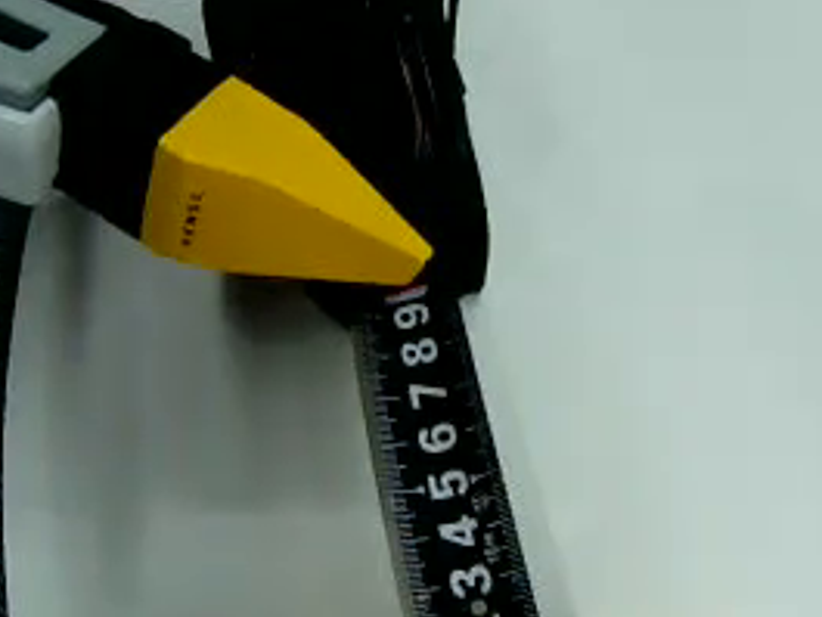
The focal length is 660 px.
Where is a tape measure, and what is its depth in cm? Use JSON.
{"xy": [448, 510], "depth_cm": 11.7}
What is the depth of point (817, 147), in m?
0.174
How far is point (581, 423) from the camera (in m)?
0.148
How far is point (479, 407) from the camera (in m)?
0.126
